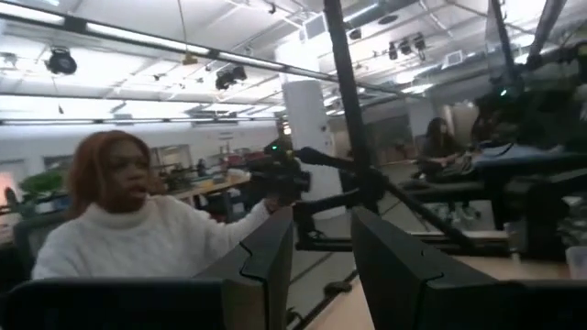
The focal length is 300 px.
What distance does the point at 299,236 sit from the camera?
3.167 feet

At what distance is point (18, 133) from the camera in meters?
3.975

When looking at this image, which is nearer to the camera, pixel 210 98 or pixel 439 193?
pixel 439 193

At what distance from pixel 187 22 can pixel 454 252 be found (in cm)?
339.4

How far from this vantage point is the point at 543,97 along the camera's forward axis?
0.527 metres

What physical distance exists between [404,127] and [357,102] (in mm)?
3895

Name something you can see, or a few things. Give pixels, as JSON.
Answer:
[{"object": "person", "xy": [138, 243]}]

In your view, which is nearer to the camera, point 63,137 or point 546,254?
point 546,254

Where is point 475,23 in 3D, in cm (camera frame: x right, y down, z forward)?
(255.3, -203.8, 418.0)

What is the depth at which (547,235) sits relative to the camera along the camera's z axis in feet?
1.948

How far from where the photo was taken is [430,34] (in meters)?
4.300

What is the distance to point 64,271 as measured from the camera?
22.89 inches

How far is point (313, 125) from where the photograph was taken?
11.525 ft

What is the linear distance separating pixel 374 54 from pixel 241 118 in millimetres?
2288

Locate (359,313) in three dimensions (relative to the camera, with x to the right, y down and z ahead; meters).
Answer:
(0.115, 0.263, 0.535)

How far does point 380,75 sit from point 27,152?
5030 mm

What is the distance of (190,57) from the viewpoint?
312.9 centimetres

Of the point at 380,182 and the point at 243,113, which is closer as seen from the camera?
the point at 380,182
